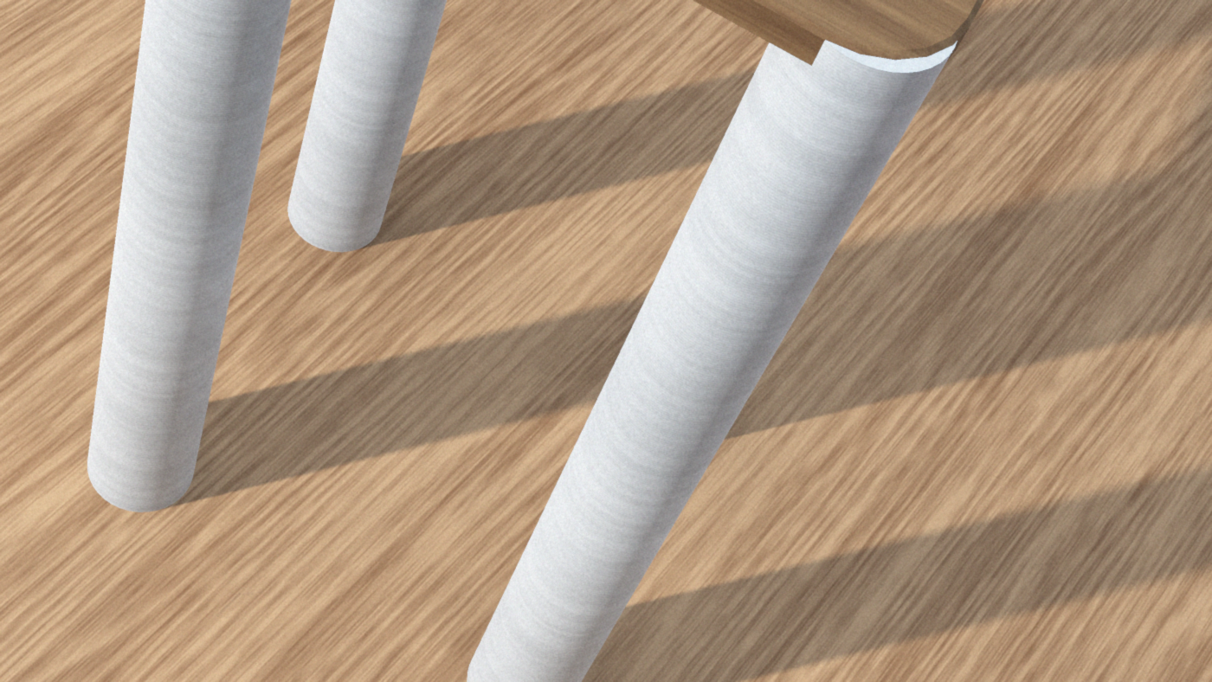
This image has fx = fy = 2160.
Q: Find which of the point at 336,13 and the point at 846,88 lies farther from the camera.
(A) the point at 846,88
(B) the point at 336,13
A: B
Q: What is the Euclidean distance between the point at 1049,382 and the point at 950,473?
(A) 0.104m
(B) 0.049m
A: B
Q: Where along the depth axis is the point at 912,215, counting from the camera?
(A) 0.984m
(B) 0.645m
(C) 1.501m
A: B
Q: What's the range from the camera to the point at 887,177?
(A) 0.968m
(B) 0.651m
A: B
Q: Looking at this photo, what's the depth of the point at 907,121?
(A) 0.339m
(B) 0.121m
(C) 0.202m
(D) 0.567m
A: A
Q: If I'm looking through this camera, how far away is the point at 1049,382?
(A) 1.258m
(B) 2.539m
(C) 0.623m
(D) 0.309m
A: C
Q: The point at 950,473 is how far from the camera?
(A) 0.596m
(B) 0.408m
A: A
Q: What is the direct line distance between the point at 907,121 and the point at 912,215?
(A) 0.310m
(B) 0.660m
A: A
